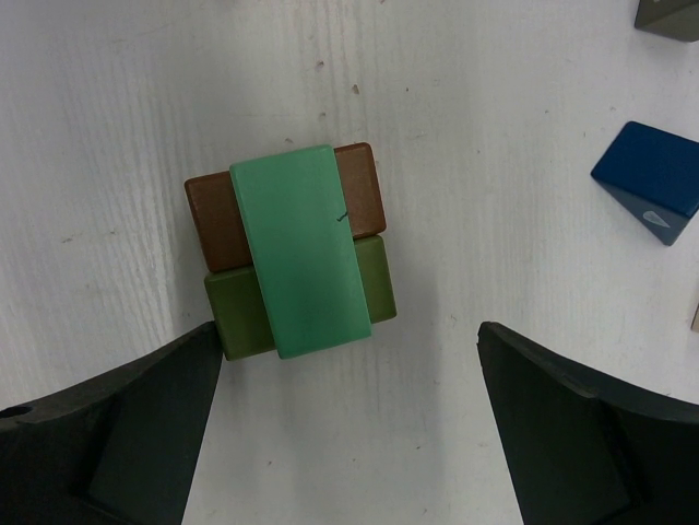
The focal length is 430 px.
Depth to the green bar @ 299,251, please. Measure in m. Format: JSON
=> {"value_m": 0.125}
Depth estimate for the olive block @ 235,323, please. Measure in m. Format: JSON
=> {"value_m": 0.138}
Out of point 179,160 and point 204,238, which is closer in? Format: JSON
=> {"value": "point 204,238"}
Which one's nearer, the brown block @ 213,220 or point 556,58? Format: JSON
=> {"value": "brown block @ 213,220"}
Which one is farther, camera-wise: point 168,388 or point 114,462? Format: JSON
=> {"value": "point 168,388"}
